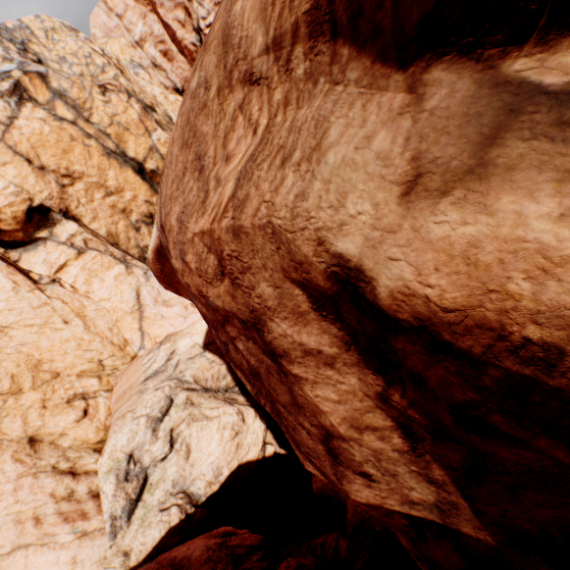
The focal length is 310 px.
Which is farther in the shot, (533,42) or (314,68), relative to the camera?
(314,68)

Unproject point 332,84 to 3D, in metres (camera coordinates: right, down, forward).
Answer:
(0.43, -1.83, 2.96)

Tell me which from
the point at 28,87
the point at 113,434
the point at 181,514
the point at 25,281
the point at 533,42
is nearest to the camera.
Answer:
the point at 533,42

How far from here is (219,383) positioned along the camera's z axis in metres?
15.1

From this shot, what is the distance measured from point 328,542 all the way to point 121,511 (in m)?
7.09

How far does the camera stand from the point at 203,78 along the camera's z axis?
4298 mm

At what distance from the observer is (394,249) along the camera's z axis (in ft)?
7.05

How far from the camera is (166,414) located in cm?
1239

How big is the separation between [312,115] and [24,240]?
22672mm

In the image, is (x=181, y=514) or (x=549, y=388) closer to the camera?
(x=549, y=388)

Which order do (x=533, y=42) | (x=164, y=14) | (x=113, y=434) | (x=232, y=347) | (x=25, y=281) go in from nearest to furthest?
1. (x=533, y=42)
2. (x=232, y=347)
3. (x=113, y=434)
4. (x=25, y=281)
5. (x=164, y=14)

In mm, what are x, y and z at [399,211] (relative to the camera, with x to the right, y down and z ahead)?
(753, -481, 2100)

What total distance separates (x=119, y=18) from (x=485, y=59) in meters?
49.0

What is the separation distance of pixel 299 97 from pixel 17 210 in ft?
70.1

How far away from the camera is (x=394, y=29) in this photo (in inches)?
91.6

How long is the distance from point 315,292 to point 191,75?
13.0 feet

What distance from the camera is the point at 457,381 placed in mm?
2100

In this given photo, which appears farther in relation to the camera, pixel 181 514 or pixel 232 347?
pixel 181 514

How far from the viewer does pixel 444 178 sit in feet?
6.21

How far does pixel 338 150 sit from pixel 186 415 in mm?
12887

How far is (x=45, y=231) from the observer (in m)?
19.3

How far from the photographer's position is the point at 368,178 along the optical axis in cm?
227

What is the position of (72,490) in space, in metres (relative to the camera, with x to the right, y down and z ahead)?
(-8.06, 7.77, 11.44)
